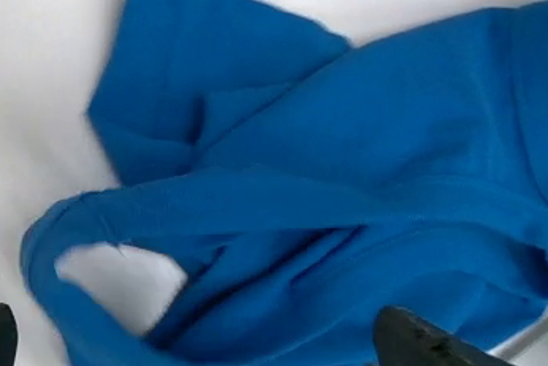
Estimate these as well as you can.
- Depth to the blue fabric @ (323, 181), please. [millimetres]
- It's 279 millimetres away.
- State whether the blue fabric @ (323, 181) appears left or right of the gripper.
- Right, I think.
